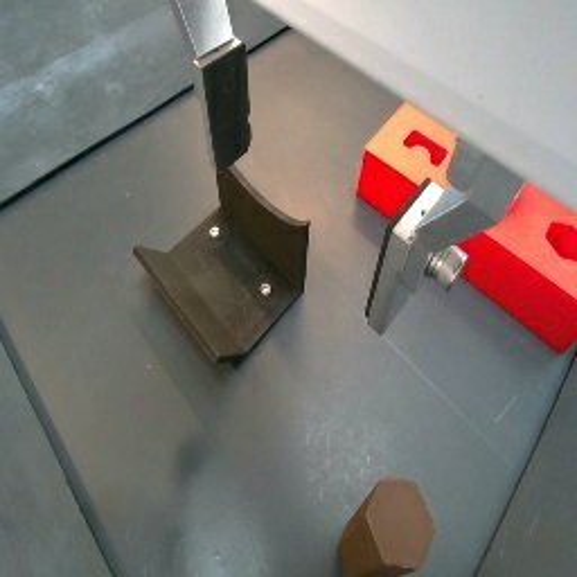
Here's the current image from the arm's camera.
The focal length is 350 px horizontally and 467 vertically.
Tell me whether the fixture at (228,282) is closer to the camera than pixel (431,478). True or false?
false
Depth check: which is nearer the camera, pixel (555,519) or pixel (143,199)?
pixel (555,519)
From this vantage point, how far off is pixel (224,510)?
roughly 25.8 centimetres
Pixel (539,413) is how far from the camera?
roughly 29.1 centimetres
Pixel (75,424) is how far from the camera?
roughly 28.4 centimetres
